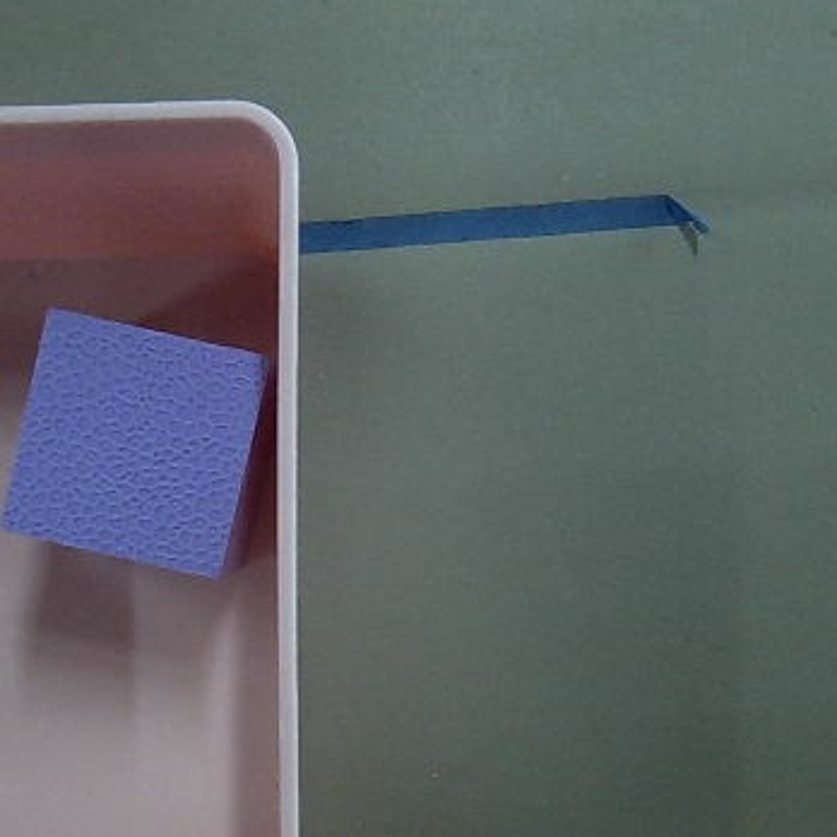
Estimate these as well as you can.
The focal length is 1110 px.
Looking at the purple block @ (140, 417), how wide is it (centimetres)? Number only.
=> 6.1
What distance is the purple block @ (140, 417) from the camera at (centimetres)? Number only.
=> 29.6
